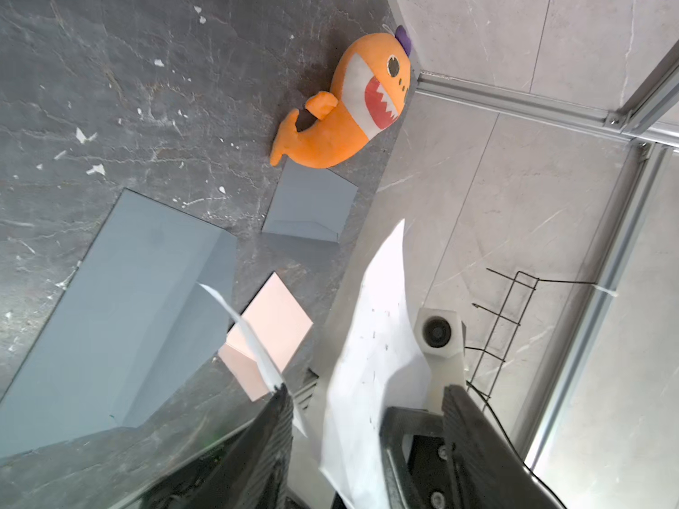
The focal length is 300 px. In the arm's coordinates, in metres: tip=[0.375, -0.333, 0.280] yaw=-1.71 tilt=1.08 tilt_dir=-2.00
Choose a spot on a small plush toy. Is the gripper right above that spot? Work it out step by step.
Small plush toy: pixel (361, 106)
Going straight down, the gripper lands at: (8, 181)
Error right in the image: about 0.306 m
Error up in the image: about -0.040 m, ignoring height (the point only appears above the landing spot because of the viewpoint)
Image right, in the arm's axes = (cos(yaw), sin(yaw)) = (cos(-1.71), sin(-1.71)) = (-0.139, -0.990)
Image up, in the arm's axes = (-sin(yaw), cos(yaw)) = (0.990, -0.139)
Move = error right * image right + error up * image up = 0.306 * (-0.139, -0.990) + (-0.040) * (0.990, -0.139) = (-0.082, -0.297) m
New position = tip + move = (0.375, -0.333) + (-0.082, -0.297) = (0.293, -0.630) m
Length of the move = sqrt((-0.082)^2 + (-0.297)^2) = 0.308 m
Lined up (within 0.02 m)? 0.308 >= 0.02, so no
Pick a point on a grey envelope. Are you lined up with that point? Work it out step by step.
Grey envelope: pixel (134, 329)
Going straight down, the gripper lands at: (8, 181)
Error right in the image: about 0.000 m
Error up in the image: about -0.159 m
Image right, in the arm's axes = (cos(yaw), sin(yaw)) = (cos(-1.71), sin(-1.71)) = (-0.139, -0.990)
Image up, in the arm's axes = (-sin(yaw), cos(yaw)) = (0.990, -0.139)
Move = error right * image right + error up * image up = 0.000 * (-0.139, -0.990) + (-0.159) * (0.990, -0.139) = (-0.157, 0.022) m
New position = tip + move = (0.375, -0.333) + (-0.157, 0.022) = (0.218, -0.311) m
Length of the move = sqrt((-0.157)^2 + 0.022^2) = 0.159 m
Lined up (within 0.02 m)? 0.159 >= 0.02, so no
